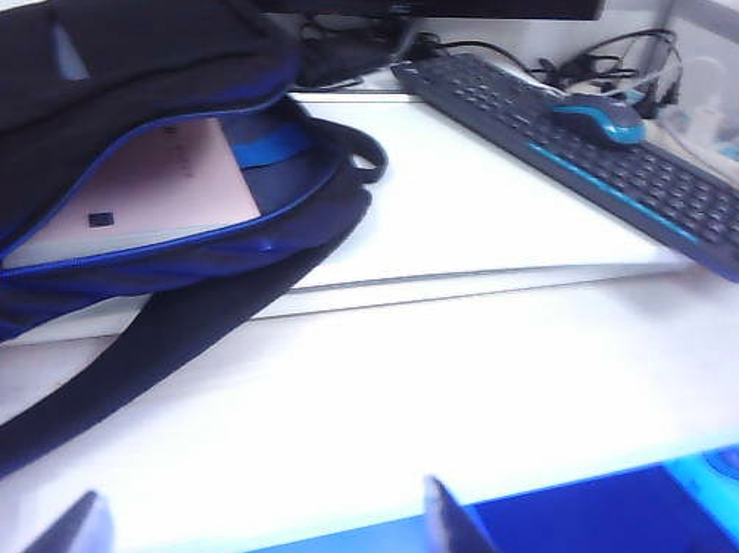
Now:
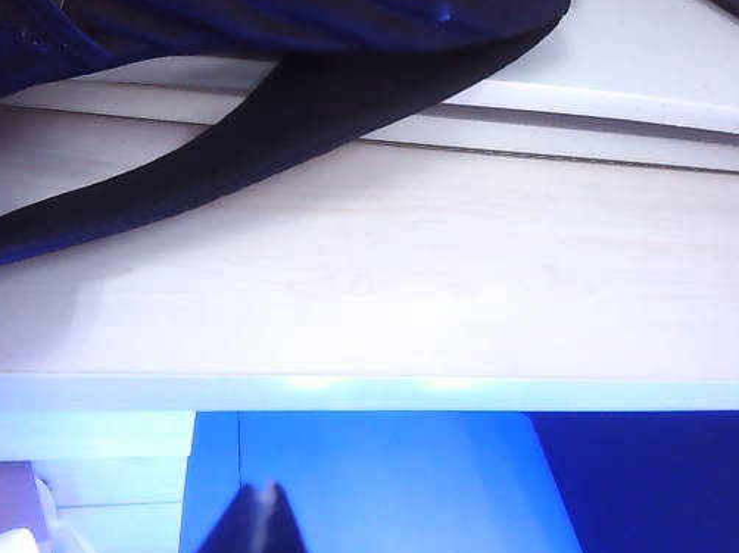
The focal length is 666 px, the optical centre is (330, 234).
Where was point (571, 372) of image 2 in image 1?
[398, 488]
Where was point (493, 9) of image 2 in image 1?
[302, 231]
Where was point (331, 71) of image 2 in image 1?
[193, 292]
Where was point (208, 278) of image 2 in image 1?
[118, 470]
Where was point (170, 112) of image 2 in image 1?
[77, 333]
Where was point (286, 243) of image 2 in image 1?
[177, 426]
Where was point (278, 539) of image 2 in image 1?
on the gripper
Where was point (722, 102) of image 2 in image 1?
[497, 246]
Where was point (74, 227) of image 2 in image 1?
[10, 454]
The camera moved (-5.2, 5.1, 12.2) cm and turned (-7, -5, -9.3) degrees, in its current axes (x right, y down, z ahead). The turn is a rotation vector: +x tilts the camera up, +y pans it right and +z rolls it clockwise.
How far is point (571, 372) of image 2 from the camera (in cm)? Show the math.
Same point in image 1: (398, 488)
Lens distortion: small
With the camera's turn undone = (398, 488) rotated by (7, 5, 9.3) degrees = (419, 413)
Parallax in x = 419 − 571 = -152 px
Pixels from centre = 419 − 330 = 89 px
Depth = (focal length × move right − pixels from centre × move ahead) ÷ parallax = (666 × (-5.2) − 89 × 12.2) ÷ (-152) = (-3463.2 − 1085.8) ÷ (-152) = -4549 ÷ (-152) = 29.9 cm
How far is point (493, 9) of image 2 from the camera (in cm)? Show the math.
Same point in image 1: (302, 231)
Lens distortion: small
With the camera's turn undone = (302, 231) rotated by (7, 5, 9.3) degrees = (367, 150)
Parallax in y = 150 − 9 = 141 px
Pixels from centre = 150 − 234 = -84 px
Depth = (focal length × move down − pixels from centre × move ahead) ÷ parallax = (666 × 5.1 − (-84) × 12.2) ÷ 141 = (3396.6 − (-1024.8)) ÷ 141 = 4421.4 ÷ 141 = 31.4 cm
